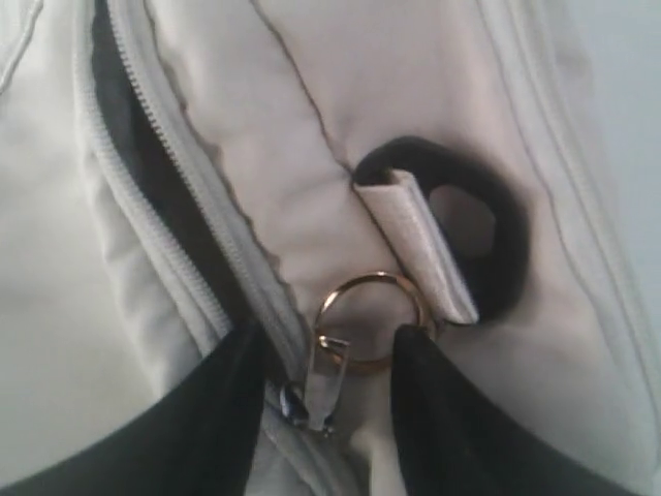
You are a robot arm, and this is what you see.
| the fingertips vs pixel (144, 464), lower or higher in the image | higher |
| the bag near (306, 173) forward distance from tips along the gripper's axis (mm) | 11 |
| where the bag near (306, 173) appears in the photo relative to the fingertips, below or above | above |
